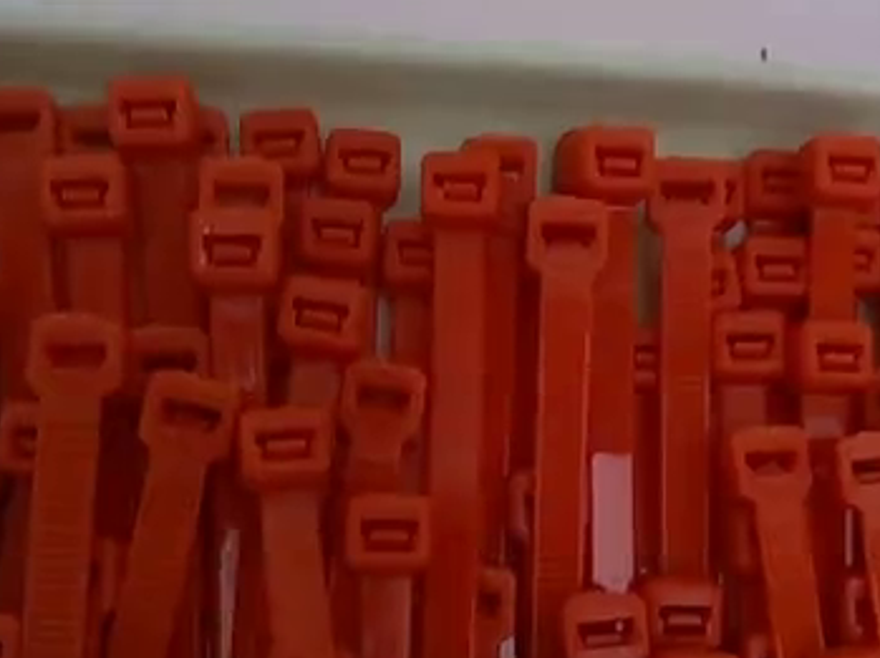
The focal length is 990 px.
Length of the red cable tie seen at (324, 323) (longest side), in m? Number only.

0.014

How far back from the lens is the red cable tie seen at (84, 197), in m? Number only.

0.108

